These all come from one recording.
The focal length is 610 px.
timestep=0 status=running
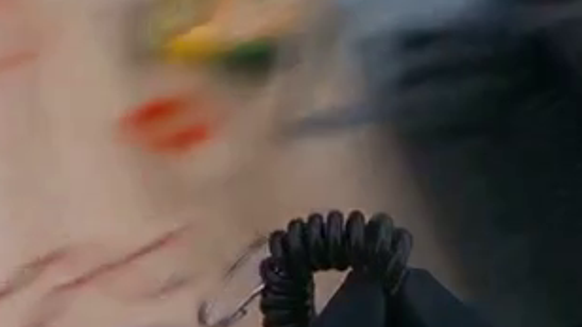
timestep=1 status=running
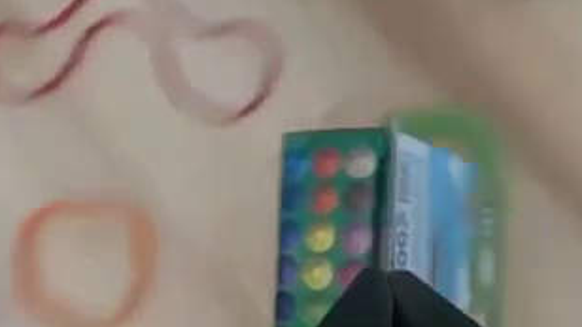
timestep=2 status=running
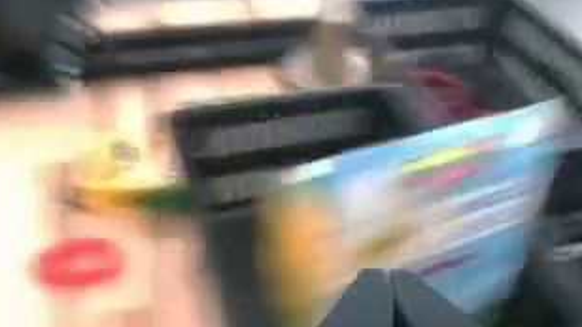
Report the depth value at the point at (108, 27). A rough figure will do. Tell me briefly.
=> It's about 719 mm away.
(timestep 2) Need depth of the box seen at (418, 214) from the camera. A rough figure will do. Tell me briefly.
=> Roughly 154 mm.
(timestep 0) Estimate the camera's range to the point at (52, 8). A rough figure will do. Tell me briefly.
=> Close to 495 mm.
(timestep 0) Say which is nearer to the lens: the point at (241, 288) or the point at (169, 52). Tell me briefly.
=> Looks like the point at (241, 288).
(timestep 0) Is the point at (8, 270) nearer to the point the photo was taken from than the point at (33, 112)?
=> yes
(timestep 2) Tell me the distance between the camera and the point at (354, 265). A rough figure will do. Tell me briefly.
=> Estimated at 157 mm.
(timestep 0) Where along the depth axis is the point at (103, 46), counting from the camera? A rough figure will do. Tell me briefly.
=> I'd estimate 483 mm.
